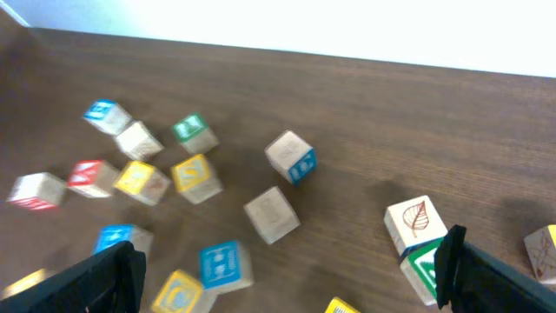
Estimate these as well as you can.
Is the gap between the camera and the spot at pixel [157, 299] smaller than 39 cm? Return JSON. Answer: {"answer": true}
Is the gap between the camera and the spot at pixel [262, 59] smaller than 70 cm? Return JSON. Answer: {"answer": true}
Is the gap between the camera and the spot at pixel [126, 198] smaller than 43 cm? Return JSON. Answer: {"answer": true}
